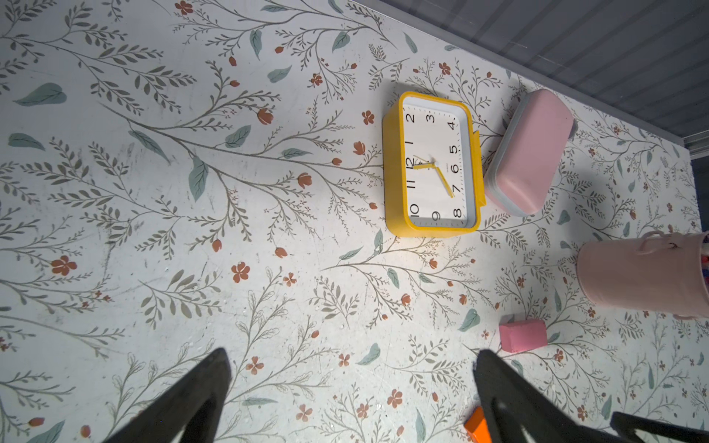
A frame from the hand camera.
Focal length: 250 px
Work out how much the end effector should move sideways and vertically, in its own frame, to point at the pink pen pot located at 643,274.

It's 34.8 cm to the right and 9.9 cm down.

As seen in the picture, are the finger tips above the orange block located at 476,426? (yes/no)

Yes.

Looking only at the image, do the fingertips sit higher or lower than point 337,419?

The fingertips are higher in the image.

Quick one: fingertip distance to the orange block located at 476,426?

roughly 26.5 cm

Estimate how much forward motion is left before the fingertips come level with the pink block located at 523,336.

14.5 cm.

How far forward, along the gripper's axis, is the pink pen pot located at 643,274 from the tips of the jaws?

17.6 cm from the fingertips.

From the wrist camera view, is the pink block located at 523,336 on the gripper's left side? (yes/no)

No.

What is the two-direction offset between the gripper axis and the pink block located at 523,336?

In the gripper's frame, pointing the fingers straight at the pink block located at 523,336 calls for a shift of 20.2 cm to the right and 16.1 cm down.

